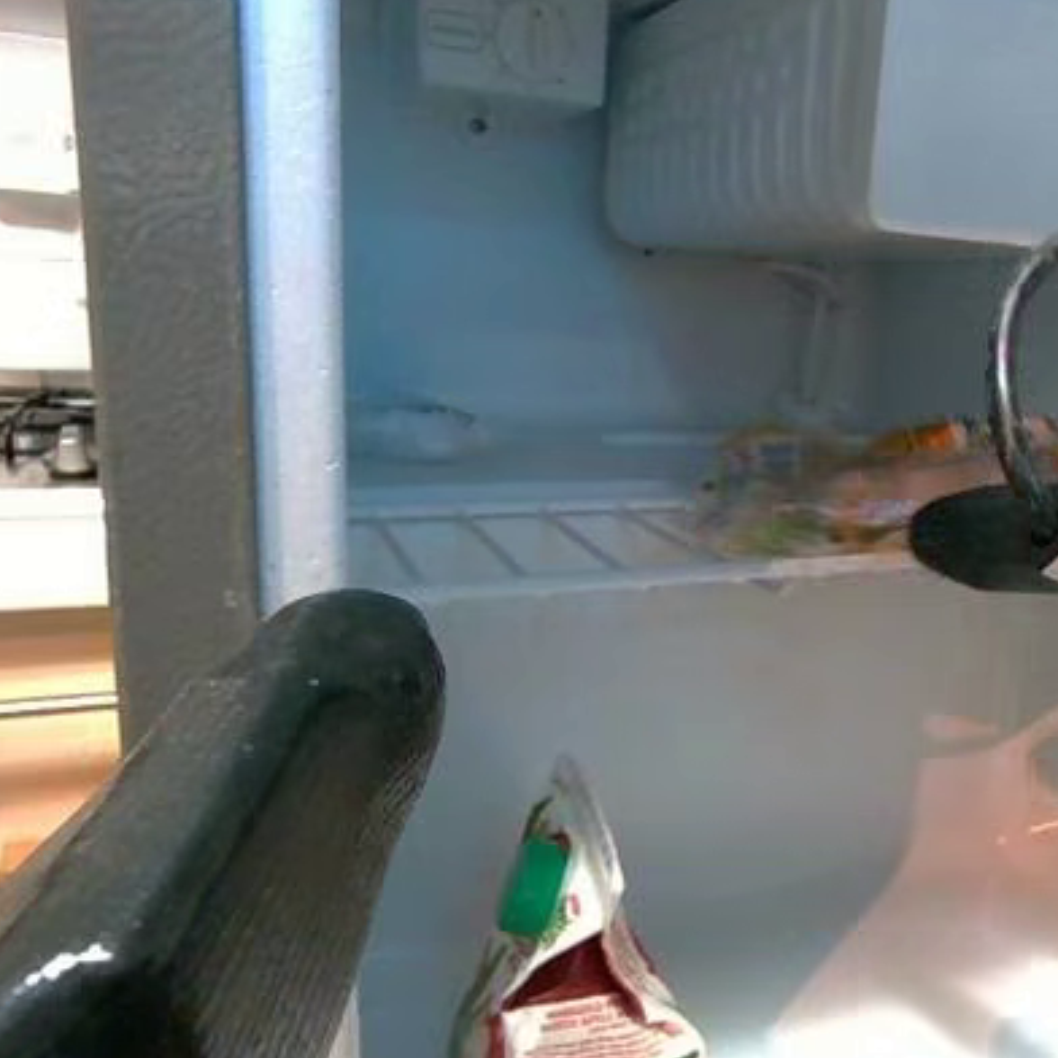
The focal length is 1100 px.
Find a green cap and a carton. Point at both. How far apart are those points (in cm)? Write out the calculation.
Green cap: at (538, 873), depth ≈ 34.6 cm
Carton: at (573, 1048), depth ≈ 32.4 cm
Offset across the image ≈ 4.8 cm
Depth offset = 34.6 − 32.4 = 2.2 cm
Distance = √(offset across the image² + depth offset²) = √(4.8² + 2.2²) = 5.3 cm
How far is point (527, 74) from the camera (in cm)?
47.0
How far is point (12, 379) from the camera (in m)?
0.748
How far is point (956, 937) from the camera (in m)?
0.443
